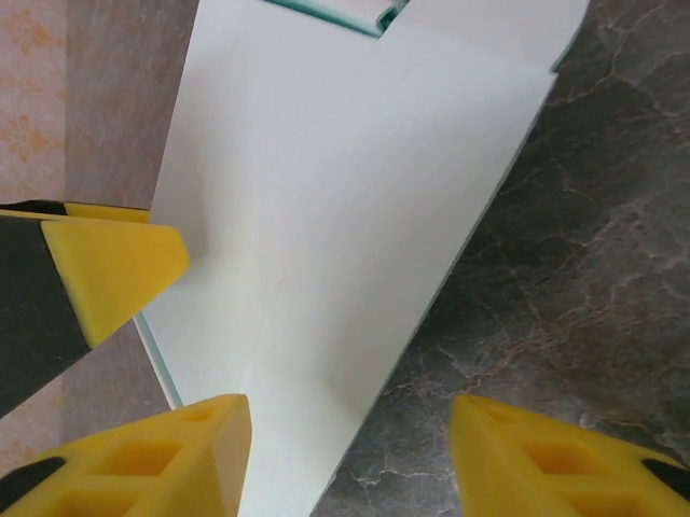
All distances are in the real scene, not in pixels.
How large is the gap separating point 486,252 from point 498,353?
2.8cm

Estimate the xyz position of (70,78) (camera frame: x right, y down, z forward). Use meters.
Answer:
(-0.332, -0.211, 0.496)

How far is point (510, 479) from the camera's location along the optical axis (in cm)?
6.1

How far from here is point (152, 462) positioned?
7.3cm

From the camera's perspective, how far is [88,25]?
1.432 feet

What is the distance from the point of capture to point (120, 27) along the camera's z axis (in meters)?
0.36

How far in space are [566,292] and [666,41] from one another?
57mm

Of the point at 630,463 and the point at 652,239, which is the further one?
the point at 652,239

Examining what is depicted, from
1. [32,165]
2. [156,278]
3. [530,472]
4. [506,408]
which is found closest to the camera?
[530,472]

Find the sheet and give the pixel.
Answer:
(345, 194)

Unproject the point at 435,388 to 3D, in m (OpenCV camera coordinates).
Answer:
(0.026, 0.040, 0.127)

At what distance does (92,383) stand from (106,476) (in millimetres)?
431

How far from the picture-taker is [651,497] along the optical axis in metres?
0.06

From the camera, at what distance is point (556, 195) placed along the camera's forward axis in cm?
10.3

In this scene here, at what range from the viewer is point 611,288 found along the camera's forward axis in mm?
94

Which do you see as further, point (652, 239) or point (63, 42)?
point (63, 42)

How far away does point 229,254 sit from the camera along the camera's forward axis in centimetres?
14.0

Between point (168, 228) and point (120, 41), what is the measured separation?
0.32m
